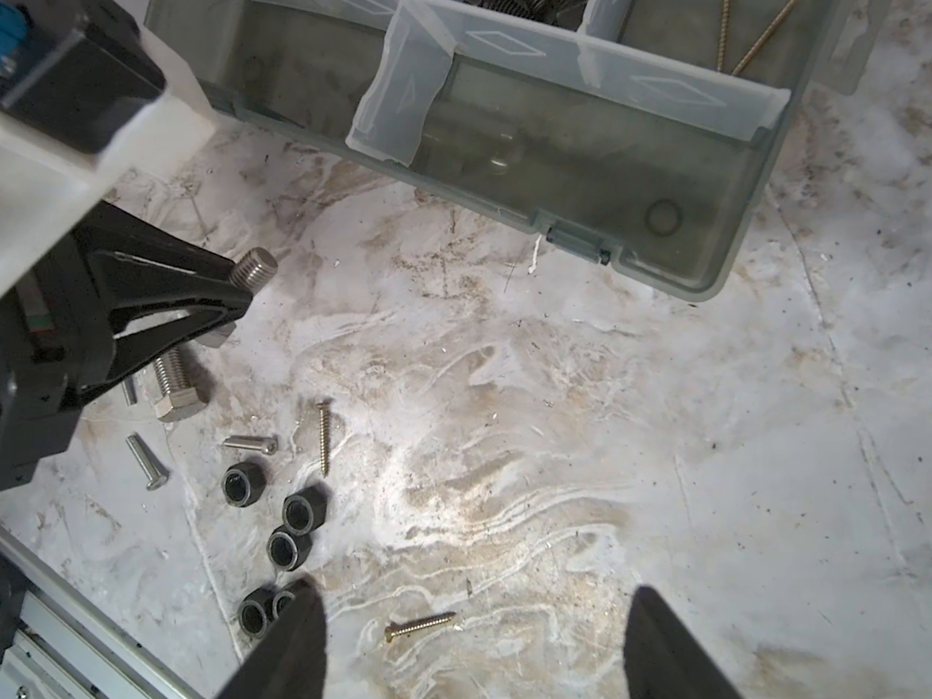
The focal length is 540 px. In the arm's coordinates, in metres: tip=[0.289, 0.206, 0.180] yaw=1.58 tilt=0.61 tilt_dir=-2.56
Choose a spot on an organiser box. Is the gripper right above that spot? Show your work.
Organiser box: pixel (740, 228)
Going straight down, the gripper lands at: (595, 441)
Offset right in the image ≈ 0.057 m
Offset up in the image ≈ 0.079 m
Image right, in the arm's axes = (cos(yaw), sin(yaw)) = (cos(1.58), sin(1.58)) = (-0.009, 1.000)
Image up, in the arm's axes = (-sin(yaw), cos(yaw)) = (-1.000, -0.009)
Move = offset right × image right + offset up × image up = 0.057 × (-0.009, 1.000) + 0.079 × (-1.000, -0.009) = (-0.080, 0.056) m
Goal = tip + move = (0.289, 0.206) + (-0.080, 0.056) = (0.209, 0.262) m
Length of the move = √((-0.080)² + 0.056²) = 0.098 m
Lined up (within 0.02 m)? 0.098 ≥ 0.02, so no
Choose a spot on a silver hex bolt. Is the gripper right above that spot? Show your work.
Silver hex bolt: pixel (176, 385)
Going straight down, the gripper lands at: (595, 441)
Offset right in the image ≈ -0.239 m
Offset up in the image ≈ 0.019 m
Image right, in the arm's axes = (cos(yaw), sin(yaw)) = (cos(1.58), sin(1.58)) = (-0.009, 1.000)
Image up, in the arm's axes = (-sin(yaw), cos(yaw)) = (-1.000, -0.009)
Move = offset right × image right + offset up × image up = -0.239 × (-0.009, 1.000) + 0.019 × (-1.000, -0.009) = (-0.017, -0.239) m
Goal = tip + move = (0.289, 0.206) + (-0.017, -0.239) = (0.272, -0.033) m
Length of the move = √((-0.017)² + (-0.239)²) = 0.240 m
Lined up (within 0.02 m)? 0.240 ≥ 0.02, so no
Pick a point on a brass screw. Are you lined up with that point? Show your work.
Brass screw: pixel (325, 434)
Going straight down, the gripper lands at: (595, 441)
Offset right in the image ≈ -0.145 m
Offset up in the image ≈ -0.005 m
Image right, in the arm's axes = (cos(yaw), sin(yaw)) = (cos(1.58), sin(1.58)) = (-0.009, 1.000)
Image up, in the arm's axes = (-sin(yaw), cos(yaw)) = (-1.000, -0.009)
Move = offset right × image right + offset up × image up = -0.145 × (-0.009, 1.000) + (-0.005) × (-1.000, -0.009) = (0.006, -0.145) m
Goal = tip + move = (0.289, 0.206) + (0.006, -0.145) = (0.295, 0.061) m
Length of the move = √(0.006² + (-0.145)²) = 0.145 m
Lined up (within 0.02 m)? 0.145 ≥ 0.02, so no
